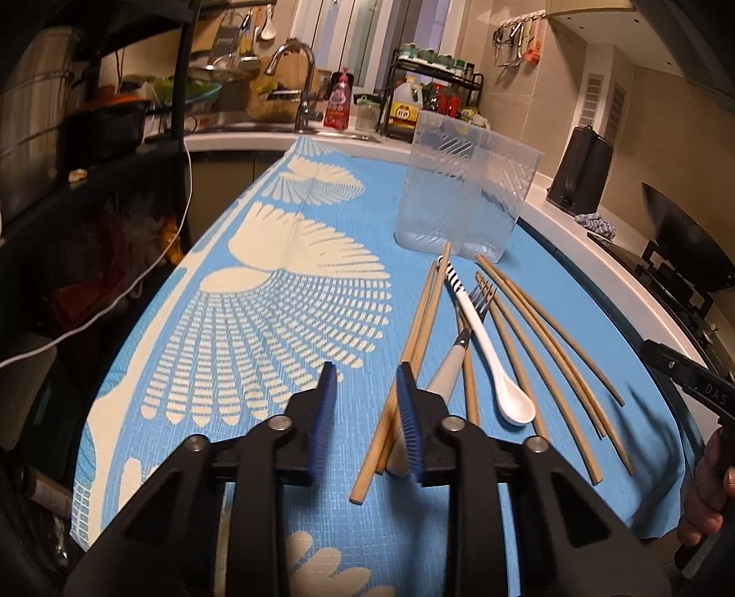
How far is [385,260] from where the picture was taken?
281mm

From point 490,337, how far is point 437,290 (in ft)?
0.202

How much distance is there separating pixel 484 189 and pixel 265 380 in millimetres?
283

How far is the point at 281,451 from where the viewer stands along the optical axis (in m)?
0.069

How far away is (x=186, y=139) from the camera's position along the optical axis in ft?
1.840

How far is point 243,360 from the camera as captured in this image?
0.152 m

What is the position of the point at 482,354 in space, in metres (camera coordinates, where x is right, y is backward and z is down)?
(0.087, -0.199, 0.042)

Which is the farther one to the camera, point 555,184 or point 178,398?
point 555,184

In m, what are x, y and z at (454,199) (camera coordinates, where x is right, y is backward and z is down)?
(0.095, -0.287, -0.108)

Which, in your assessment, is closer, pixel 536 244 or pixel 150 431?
pixel 150 431

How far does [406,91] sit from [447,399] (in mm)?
1179

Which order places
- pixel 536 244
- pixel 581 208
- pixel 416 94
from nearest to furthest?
pixel 536 244, pixel 581 208, pixel 416 94

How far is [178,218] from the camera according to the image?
0.664m

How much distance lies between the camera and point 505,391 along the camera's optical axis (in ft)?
0.533

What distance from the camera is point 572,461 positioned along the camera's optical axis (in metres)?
0.125

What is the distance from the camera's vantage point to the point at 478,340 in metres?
0.201

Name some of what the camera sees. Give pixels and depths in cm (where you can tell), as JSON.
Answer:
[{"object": "black kettle", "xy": [581, 172], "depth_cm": 49.8}, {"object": "sink faucet", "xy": [302, 118], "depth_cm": 93.5}, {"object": "white spoon", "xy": [487, 354], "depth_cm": 18.9}, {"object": "fork", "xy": [453, 363], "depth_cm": 17.2}, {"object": "blue patterned mat", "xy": [257, 331], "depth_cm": 17.2}, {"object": "clear plastic utensil holder", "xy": [464, 188]}]

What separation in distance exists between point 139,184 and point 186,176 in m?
0.150
